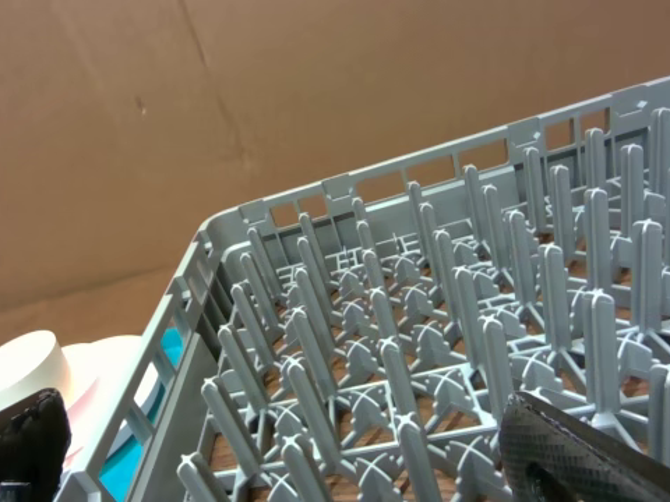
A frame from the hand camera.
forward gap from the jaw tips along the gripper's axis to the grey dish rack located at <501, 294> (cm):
24
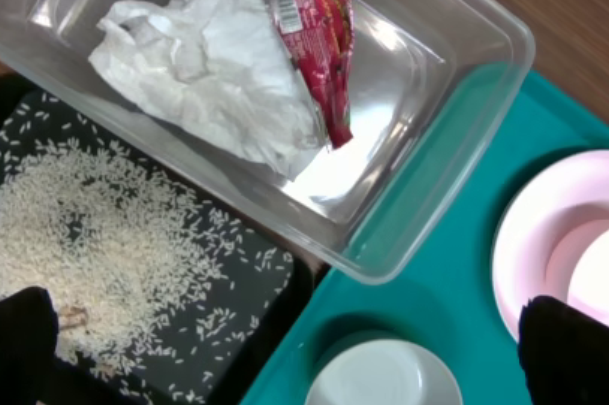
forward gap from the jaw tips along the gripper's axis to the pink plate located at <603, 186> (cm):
27
